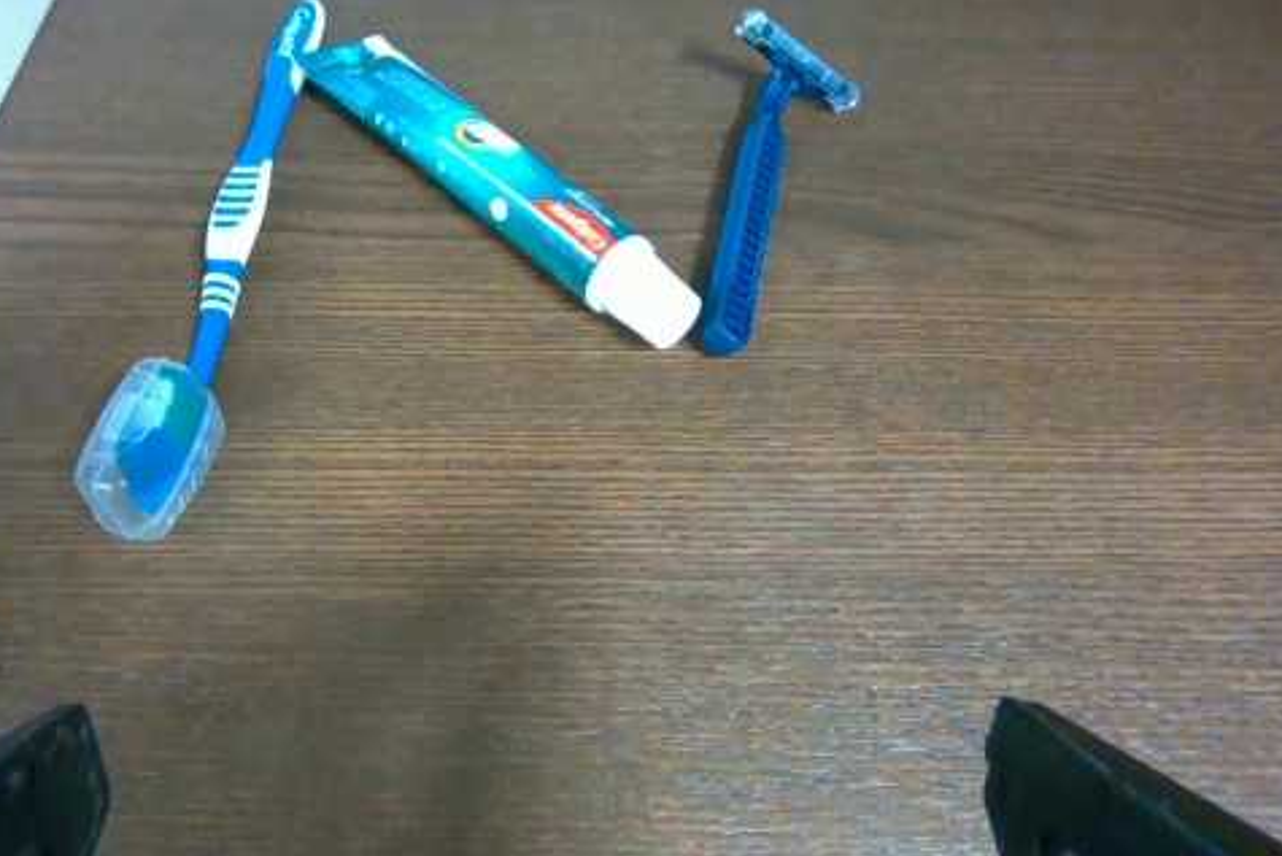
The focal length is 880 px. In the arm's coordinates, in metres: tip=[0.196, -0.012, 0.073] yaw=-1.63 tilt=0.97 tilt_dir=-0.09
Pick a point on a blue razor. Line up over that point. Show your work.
Blue razor: at (805, 74)
Going straight down, the gripper lands at: (507, 844)
Error right in the image ~ 0.088 m
Error up in the image ~ 0.215 m
Image right, in the arm's axes = (cos(yaw), sin(yaw)) = (cos(-1.63), sin(-1.63)) = (-0.059, -0.998)
Image up, in the arm's axes = (-sin(yaw), cos(yaw)) = (0.998, -0.059)
Move = error right * image right + error up * image up = 0.088 * (-0.059, -0.998) + 0.215 * (0.998, -0.059) = (0.209, -0.101) m
New position = tip + move = (0.196, -0.012) + (0.209, -0.101) = (0.405, -0.113) m
Length of the move = sqrt(0.209**2 + (-0.101)**2) = 0.232 m
Already lined up (within 0.02 m)? 0.232 >= 0.02, so no
